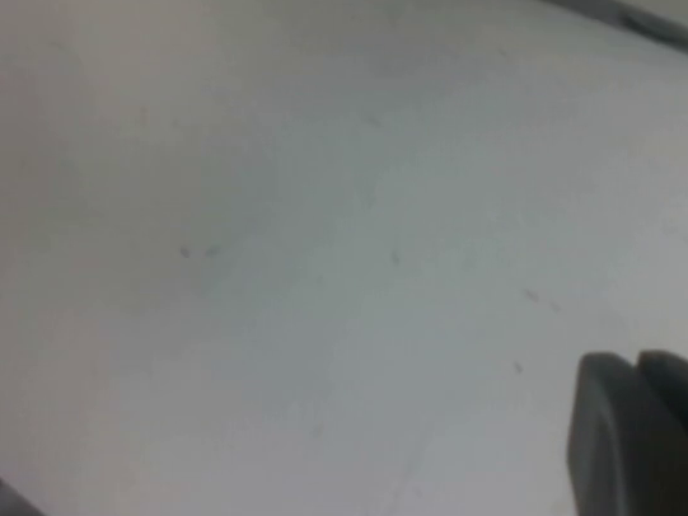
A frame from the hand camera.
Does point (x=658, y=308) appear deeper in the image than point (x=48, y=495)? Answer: No
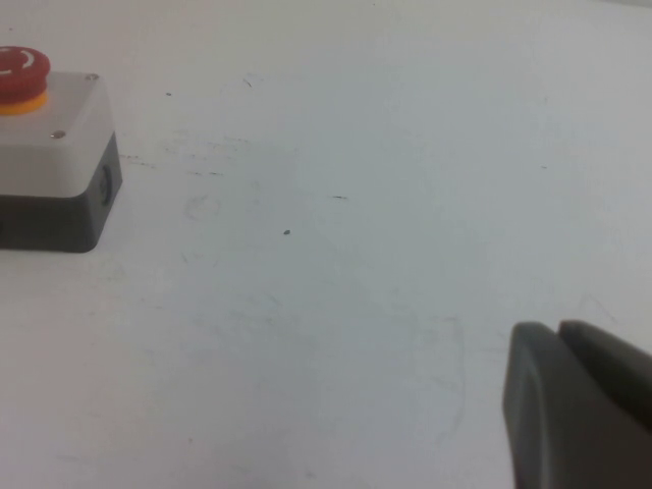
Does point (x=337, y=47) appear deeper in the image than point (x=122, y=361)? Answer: Yes
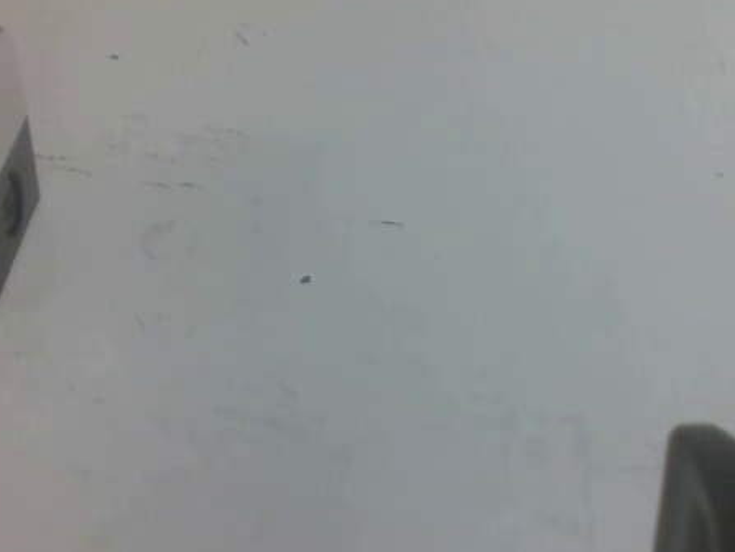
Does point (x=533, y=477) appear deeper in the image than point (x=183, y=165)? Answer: No
